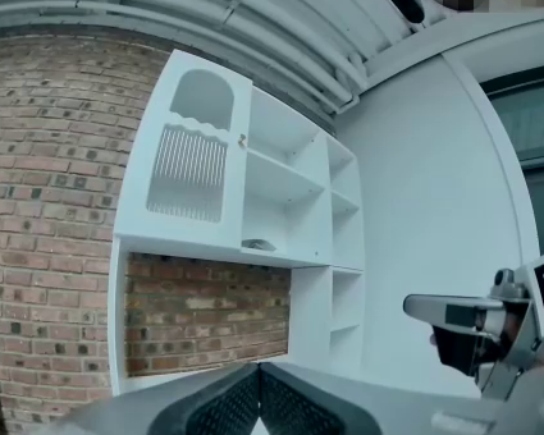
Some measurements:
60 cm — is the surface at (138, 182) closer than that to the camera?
Yes
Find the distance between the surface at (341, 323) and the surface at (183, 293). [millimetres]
Looks like 695 mm.
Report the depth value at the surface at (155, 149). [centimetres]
I'd say 41.3 cm.
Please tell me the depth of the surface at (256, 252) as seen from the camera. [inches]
The camera is 20.8 in from the surface at (256, 252).
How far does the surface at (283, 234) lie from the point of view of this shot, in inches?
Approximately 36.4 in.
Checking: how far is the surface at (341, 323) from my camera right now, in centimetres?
I'd estimate 76.6 cm.
